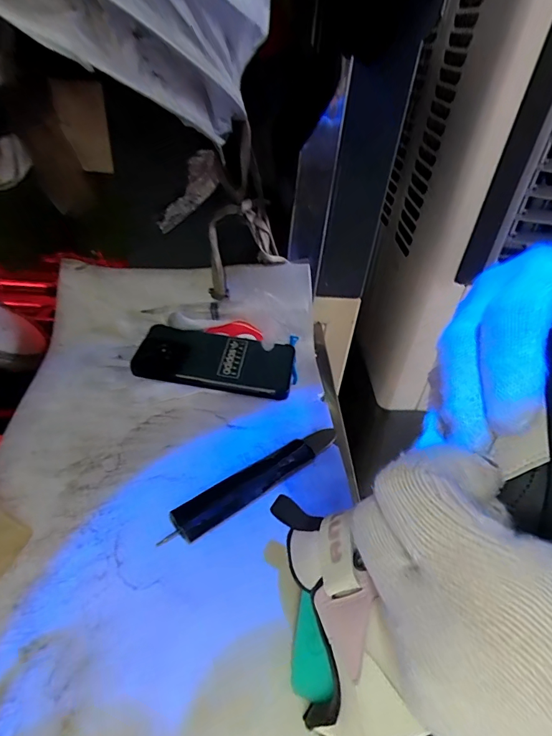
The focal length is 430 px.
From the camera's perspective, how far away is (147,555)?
308mm

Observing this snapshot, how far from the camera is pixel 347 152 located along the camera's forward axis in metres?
0.433

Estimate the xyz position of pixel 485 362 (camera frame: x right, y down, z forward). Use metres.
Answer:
(0.090, -0.002, 0.185)

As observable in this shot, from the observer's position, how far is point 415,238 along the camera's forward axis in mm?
672

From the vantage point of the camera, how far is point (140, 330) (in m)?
0.495

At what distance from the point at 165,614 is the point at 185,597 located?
0.016m

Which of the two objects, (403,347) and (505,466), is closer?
(505,466)

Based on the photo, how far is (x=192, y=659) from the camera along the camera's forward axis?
0.849ft

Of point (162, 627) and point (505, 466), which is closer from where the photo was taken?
point (505, 466)

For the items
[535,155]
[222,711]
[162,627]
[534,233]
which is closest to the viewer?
[222,711]

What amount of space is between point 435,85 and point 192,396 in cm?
57.0

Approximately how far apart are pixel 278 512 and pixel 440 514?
137mm

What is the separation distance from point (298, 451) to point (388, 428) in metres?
0.513

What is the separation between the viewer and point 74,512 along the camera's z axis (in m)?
0.326

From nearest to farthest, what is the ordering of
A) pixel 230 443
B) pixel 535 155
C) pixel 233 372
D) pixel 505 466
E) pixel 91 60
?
pixel 505 466 → pixel 91 60 → pixel 230 443 → pixel 233 372 → pixel 535 155

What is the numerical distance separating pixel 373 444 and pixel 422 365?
199 millimetres

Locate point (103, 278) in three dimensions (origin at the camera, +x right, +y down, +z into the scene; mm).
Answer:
(-204, -105, 507)

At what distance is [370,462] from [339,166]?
1.854 ft

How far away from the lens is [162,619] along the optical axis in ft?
0.906

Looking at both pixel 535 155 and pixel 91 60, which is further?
pixel 535 155

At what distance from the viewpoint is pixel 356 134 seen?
423 mm

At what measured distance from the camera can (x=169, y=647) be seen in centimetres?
26.3

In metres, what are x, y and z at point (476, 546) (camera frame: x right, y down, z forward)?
(0.062, 0.055, 0.134)
